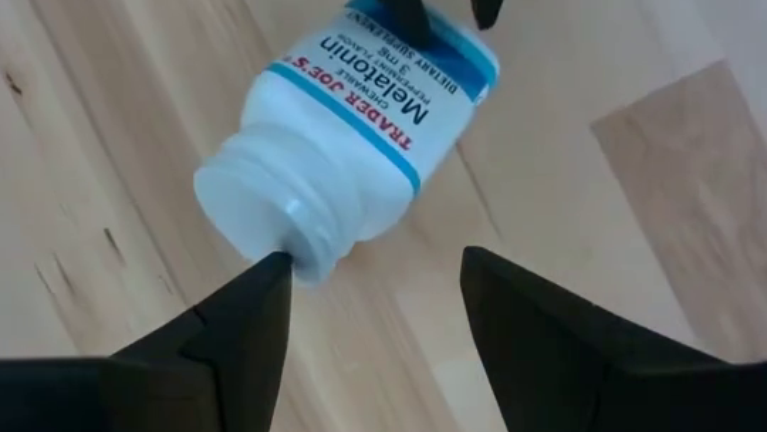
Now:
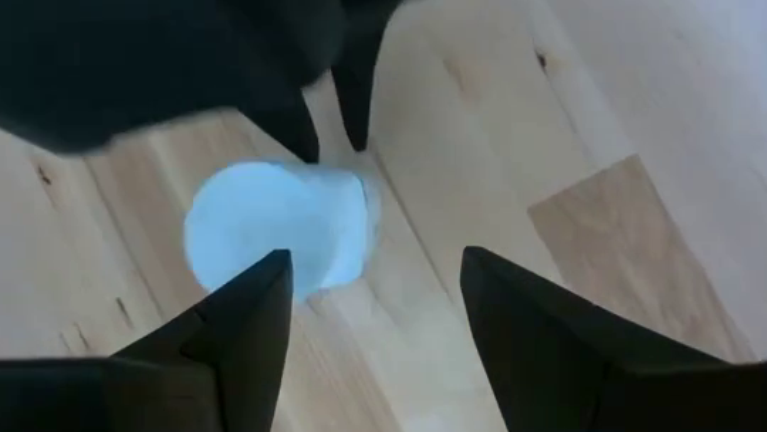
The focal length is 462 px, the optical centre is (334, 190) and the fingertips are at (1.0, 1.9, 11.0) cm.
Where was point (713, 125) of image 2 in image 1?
out of view
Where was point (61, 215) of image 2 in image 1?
[35, 129]
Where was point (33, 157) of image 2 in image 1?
out of view
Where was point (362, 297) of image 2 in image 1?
[401, 235]
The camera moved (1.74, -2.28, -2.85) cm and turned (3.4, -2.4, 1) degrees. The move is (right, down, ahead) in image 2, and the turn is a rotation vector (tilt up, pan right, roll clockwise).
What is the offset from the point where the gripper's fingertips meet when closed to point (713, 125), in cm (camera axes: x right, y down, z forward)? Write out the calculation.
Same point in image 1: out of view, so can't triangulate
Depth ≈ 17.0 cm
Right of the camera ≈ 14.2 cm
Down from the camera ≈ -2.4 cm
Offset = (right, down, depth) - fingertips = (14.2, -2.4, 17.0) - (1.0, 1.9, 11.0) = (13.2, -4.3, 6.0) cm
Is that point where the fingertips would close? no
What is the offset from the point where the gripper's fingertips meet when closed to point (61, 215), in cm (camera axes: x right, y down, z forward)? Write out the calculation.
Same point in image 1: (35, 129)
Lens distortion: small
With the camera's turn undone = (35, 129) rotated by (-3.4, 2.4, -1) degrees = (63, 163)
Shift in y = 163 - 215 = -52 px
Pixels from centre = 163 - 190 = -27 px
Depth = (focal length × move down - pixels from centre × move ahead) / shift = (462 × (-2.28) - (-27) × (-2.85)) / (-52) = (-1053.36 - 76.95) / (-52) = -1130.31 / (-52) = 21.7 cm
Right of the camera = (x - centre x) × depth / focal length = (61 - 334) × 21.7 / 462 = -12.8 cm
Down from the camera = (y - centre y) × depth / focal length = (215 - 190) × 21.7 / 462 = 1.2 cm
Offset = (right, down, depth) - fingertips = (-12.8, 1.2, 21.7) - (1.0, 1.9, 11.0) = (-13.8, -0.7, 10.7) cm
Is that point where the fingertips would close? no
